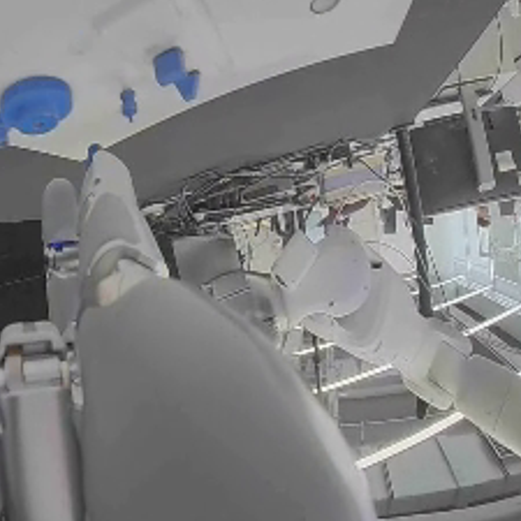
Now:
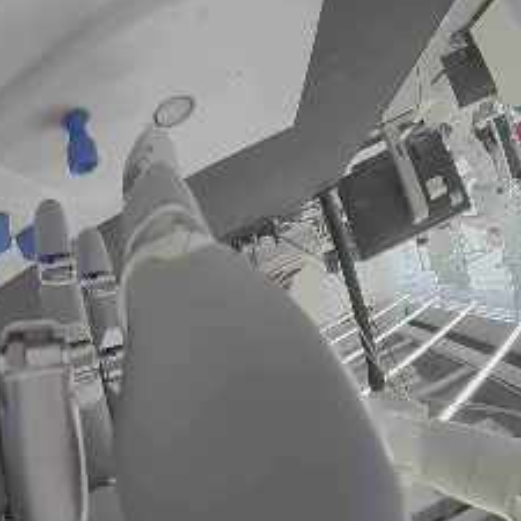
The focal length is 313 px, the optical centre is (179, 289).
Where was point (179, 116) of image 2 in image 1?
[326, 7]
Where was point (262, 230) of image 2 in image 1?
[337, 152]
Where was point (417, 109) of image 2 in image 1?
[496, 78]
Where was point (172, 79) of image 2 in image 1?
out of view
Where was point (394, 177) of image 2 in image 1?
[466, 139]
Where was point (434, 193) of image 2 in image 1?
[502, 166]
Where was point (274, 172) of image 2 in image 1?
[366, 88]
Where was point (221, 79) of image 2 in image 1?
out of view
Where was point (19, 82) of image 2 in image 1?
out of view
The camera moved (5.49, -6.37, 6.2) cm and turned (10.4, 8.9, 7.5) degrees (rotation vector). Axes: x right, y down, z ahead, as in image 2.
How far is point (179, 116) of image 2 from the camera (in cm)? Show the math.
Match in image 1: (326, 7)
Lens distortion: too large to triangulate
Estimated depth ≈ 15.6 cm
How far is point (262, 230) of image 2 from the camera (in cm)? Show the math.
Match in image 1: (337, 152)
Lens distortion: too large to triangulate
Estimated depth ≈ 64.8 cm
